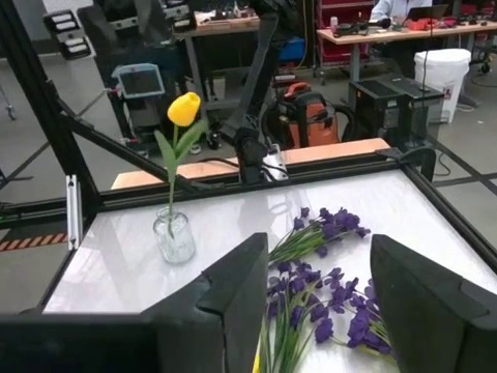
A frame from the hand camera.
Q: Distance between end-effector fingertips and the tulip?
A: 13.7 in.
